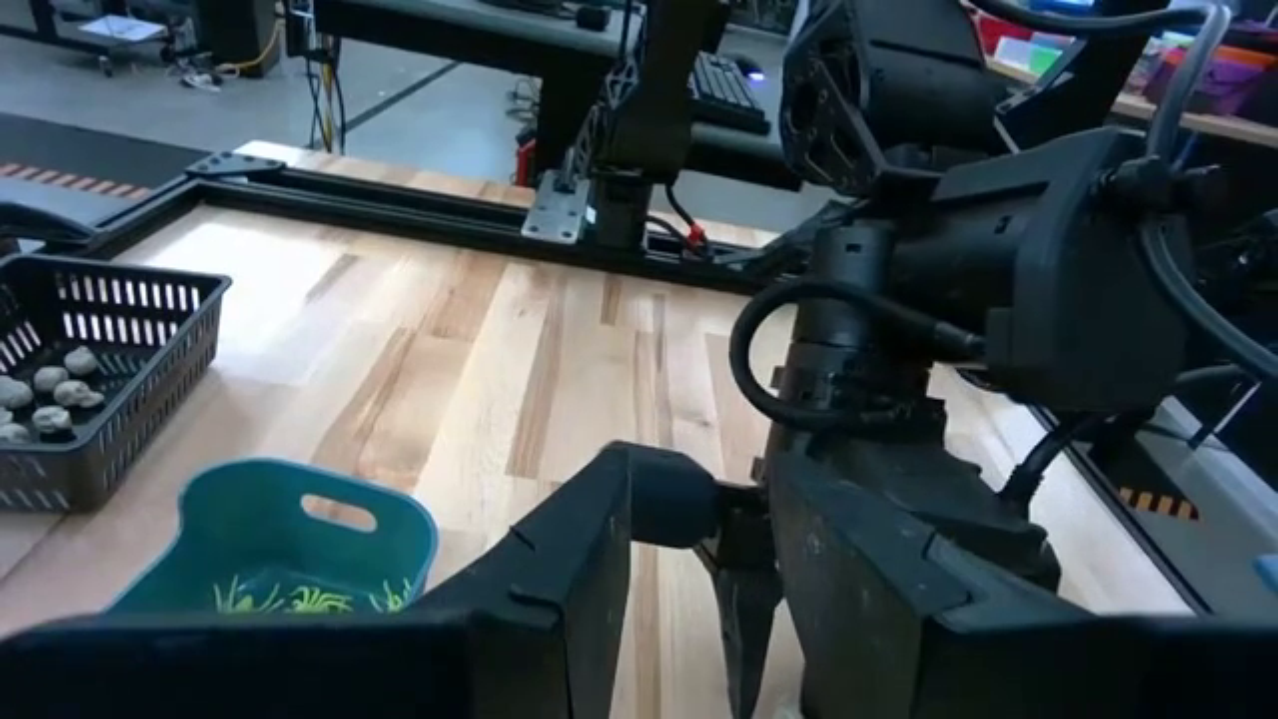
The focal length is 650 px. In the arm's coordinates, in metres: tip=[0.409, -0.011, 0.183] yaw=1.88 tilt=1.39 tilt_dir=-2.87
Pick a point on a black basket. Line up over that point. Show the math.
Black basket: pixel (140, 312)
Going straight down, the gripper lands: below the picture
Error right in the picture ≈ -0.284 m
Error up in the picture ≈ 0.255 m
Picture right, in the arm's axes = (cos(yaw), sin(yaw)) = (cos(1.88), sin(1.88)) = (-0.304, 0.953)
Picture up, in the arm's axes = (-sin(yaw), cos(yaw)) = (-0.953, -0.304)
Move = error right × picture right + error up × picture up = -0.284 × (-0.304, 0.953) + 0.255 × (-0.953, -0.304) = (-0.157, -0.348) m
New position = tip + move = (0.409, -0.011) + (-0.157, -0.348) = (0.252, -0.359) m
Length of the move = √((-0.157)² + (-0.348)²) = 0.382 m
Lined up already (within 0.02 m)? 0.382 ≥ 0.02, so no
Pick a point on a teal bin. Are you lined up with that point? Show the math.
Teal bin: pixel (260, 558)
Going straight down, the gripper lands: below the picture
Error right in the picture ≈ -0.146 m
Error up in the picture ≈ 0.109 m
Picture right, in the arm's axes = (cos(yaw), sin(yaw)) = (cos(1.88), sin(1.88)) = (-0.304, 0.953)
Picture up, in the arm's axes = (-sin(yaw), cos(yaw)) = (-0.953, -0.304)
Move = error right × picture right + error up × picture up = -0.146 × (-0.304, 0.953) + 0.109 × (-0.953, -0.304) = (-0.059, -0.172) m
New position = tip + move = (0.409, -0.011) + (-0.059, -0.172) = (0.350, -0.183) m
Length of the move = √((-0.059)² + (-0.172)²) = 0.182 m
Lined up (within 0.02 m)? 0.182 ≥ 0.02, so no
